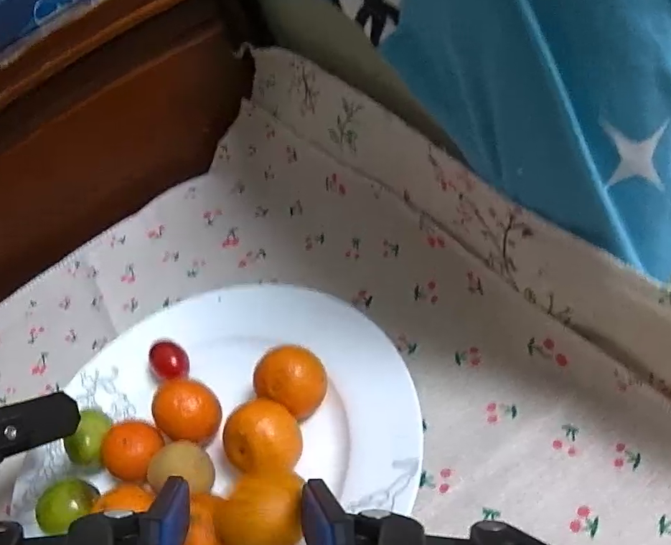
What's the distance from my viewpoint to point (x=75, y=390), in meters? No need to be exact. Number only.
0.27

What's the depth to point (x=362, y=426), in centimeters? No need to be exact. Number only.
21

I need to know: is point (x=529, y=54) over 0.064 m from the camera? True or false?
True.

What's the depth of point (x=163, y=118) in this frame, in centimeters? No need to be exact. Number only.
39

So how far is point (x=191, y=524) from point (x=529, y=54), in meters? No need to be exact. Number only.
0.19

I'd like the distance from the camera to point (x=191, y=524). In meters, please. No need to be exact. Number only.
0.17

